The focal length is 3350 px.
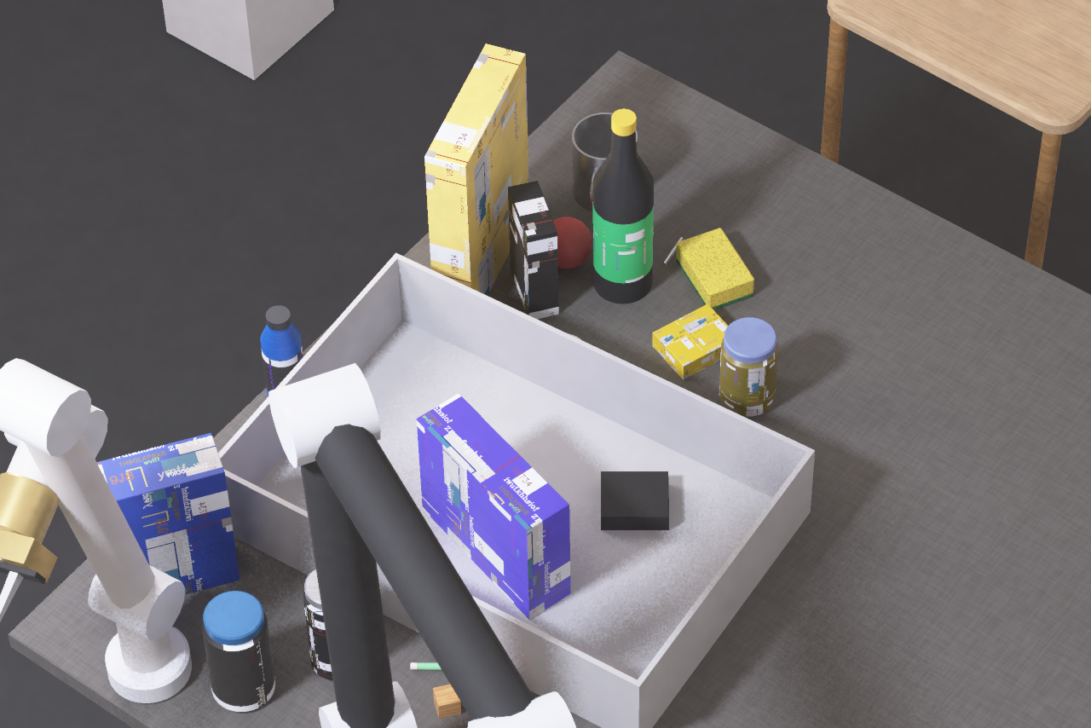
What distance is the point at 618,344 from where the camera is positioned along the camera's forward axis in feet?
13.899

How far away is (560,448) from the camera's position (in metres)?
4.125

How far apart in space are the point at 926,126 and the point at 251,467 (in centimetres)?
178.3

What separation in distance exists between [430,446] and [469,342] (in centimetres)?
30.1

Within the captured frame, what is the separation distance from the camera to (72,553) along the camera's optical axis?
4.919m

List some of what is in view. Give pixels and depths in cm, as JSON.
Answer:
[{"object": "block", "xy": [447, 702], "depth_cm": 385.6}]

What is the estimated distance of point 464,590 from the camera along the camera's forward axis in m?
3.292

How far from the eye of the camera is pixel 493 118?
4.097 m

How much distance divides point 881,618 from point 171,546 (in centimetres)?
84.0

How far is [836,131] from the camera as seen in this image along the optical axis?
17.006 ft

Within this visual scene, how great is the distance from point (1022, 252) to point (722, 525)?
139.6 cm

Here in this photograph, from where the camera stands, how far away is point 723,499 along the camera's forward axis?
13.356 ft

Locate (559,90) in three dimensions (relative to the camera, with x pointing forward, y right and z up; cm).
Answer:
(552.3, 2.3, 45.1)

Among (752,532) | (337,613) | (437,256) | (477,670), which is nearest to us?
(477,670)

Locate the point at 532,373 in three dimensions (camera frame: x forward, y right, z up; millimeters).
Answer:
(4181, -17, -12)

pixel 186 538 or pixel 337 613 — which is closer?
pixel 337 613

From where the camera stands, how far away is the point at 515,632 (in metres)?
3.824

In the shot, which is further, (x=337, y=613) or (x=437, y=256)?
(x=437, y=256)
